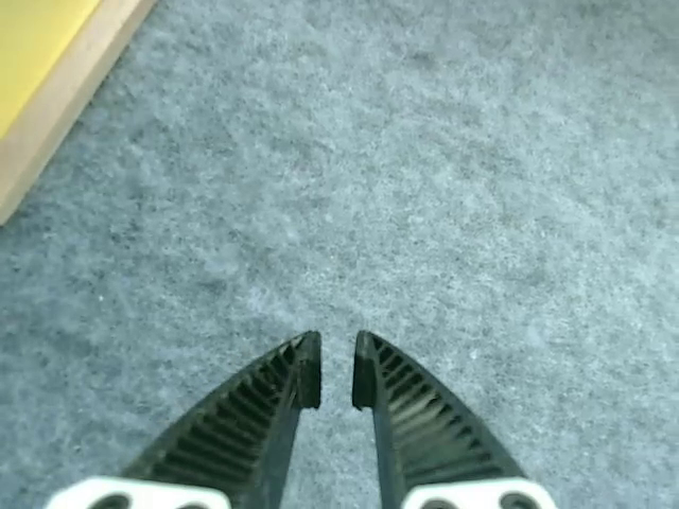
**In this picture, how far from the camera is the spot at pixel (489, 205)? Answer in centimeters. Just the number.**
18.0

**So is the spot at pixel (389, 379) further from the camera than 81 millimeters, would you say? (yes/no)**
yes

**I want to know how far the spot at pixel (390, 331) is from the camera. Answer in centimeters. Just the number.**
15.7

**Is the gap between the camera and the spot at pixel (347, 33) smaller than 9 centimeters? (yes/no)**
no

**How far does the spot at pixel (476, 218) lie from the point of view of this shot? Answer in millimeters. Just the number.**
177

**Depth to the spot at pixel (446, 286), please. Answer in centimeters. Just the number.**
16.6

